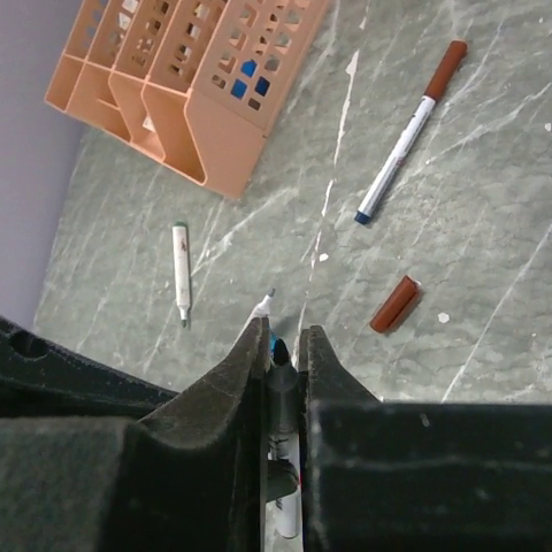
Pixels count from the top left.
distance from fingertips to the capped pen at [412, 129] (centimeters)	24.8
